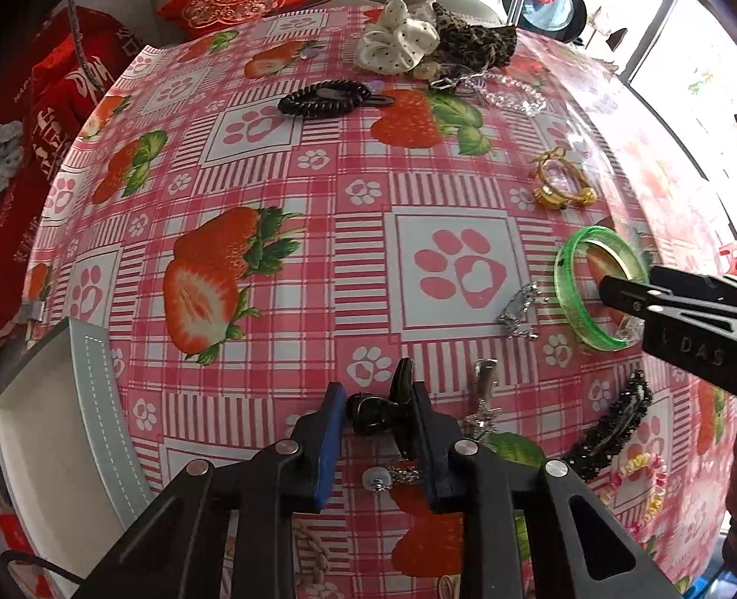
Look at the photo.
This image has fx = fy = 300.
How far into the scene is the silver charm @ x=519, y=313, counting from the camera?
A) 5.7 cm B) 8.8 cm C) 13.7 cm
-> C
what depth is the worktop @ x=325, y=273 at
A) 8.0 cm B) 14.4 cm C) 4.4 cm D) 2.4 cm
-> B
What is the depth value of point x=366, y=328?
A) 13.6 cm B) 7.7 cm
-> A
Find the depth of point x=304, y=91.
A) 17.8 cm B) 4.1 cm C) 8.6 cm
-> A
Between point x=560, y=445 and the worktop @ x=325, y=273, what's the distance?
A) 14.9 cm B) 7.4 cm C) 3.6 cm
-> A
Could you estimate how far point x=175, y=467 is from the camera?
A) 6.6 cm B) 19.5 cm C) 11.3 cm
-> C
Depth estimate for point x=393, y=170, please.
A) 16.3 cm B) 8.4 cm
-> A
Is point x=560, y=445 or point x=384, y=106 the nearer one?
A) point x=384, y=106 B) point x=560, y=445
-> B
